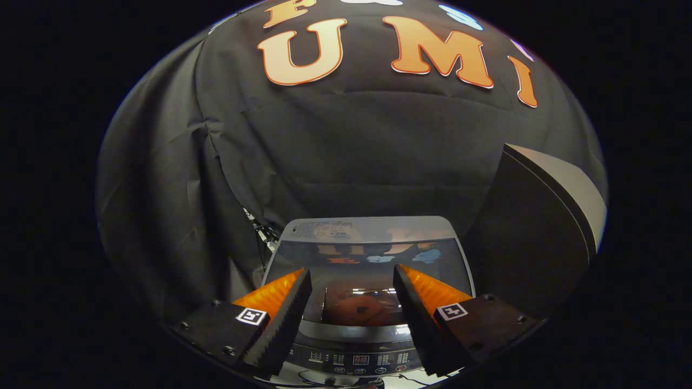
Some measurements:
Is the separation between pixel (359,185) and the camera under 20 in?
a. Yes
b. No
b
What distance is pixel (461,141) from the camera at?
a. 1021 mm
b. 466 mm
b
